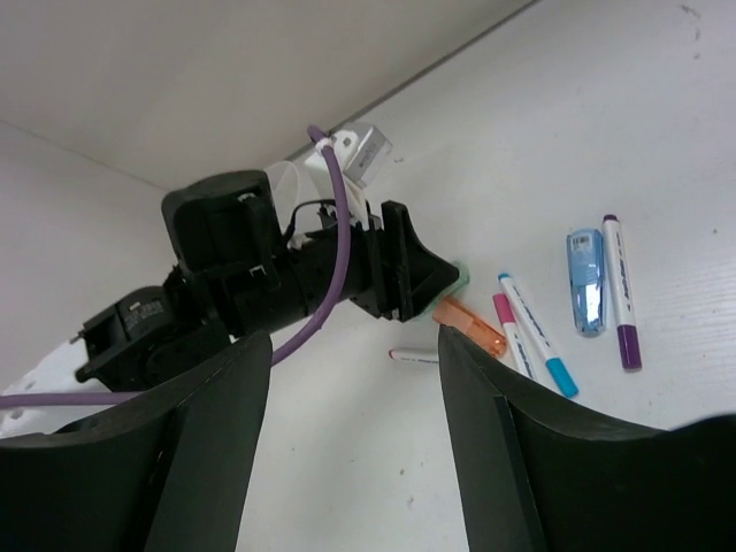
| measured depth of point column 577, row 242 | 369 millimeters |
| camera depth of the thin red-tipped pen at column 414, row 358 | 457 millimeters |
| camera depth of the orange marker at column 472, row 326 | 418 millimeters |
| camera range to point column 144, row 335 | 268 millimeters |
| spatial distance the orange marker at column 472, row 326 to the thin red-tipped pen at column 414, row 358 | 73 millimeters |
